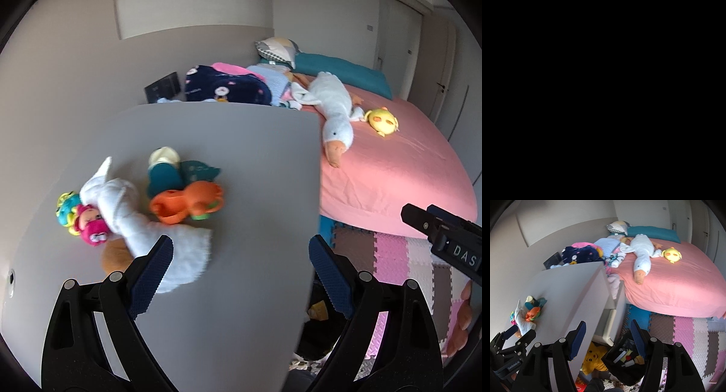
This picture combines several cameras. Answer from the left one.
- Measured from the camera, is the trash bag at (315, 338) farther than the orange plastic toy at (186, 203)? Write 1 for yes and 0 for no.
- 1
- How much further away from here is point (373, 269) than the white cloth at (135, 216)?
- By about 60.5 cm.
- What is the depth value of the pink doll at (92, 226)?
- It's roughly 14.7 cm from the lens.
- Can you tell how far point (130, 238) is from the camera?
- Around 13.9 cm.
- Q: distance between the trash bag at (315, 338) and the white cloth at (135, 216)?
- I'd say 76.8 cm.
- the depth at point (377, 148)?
- It's roughly 69.8 cm from the lens.
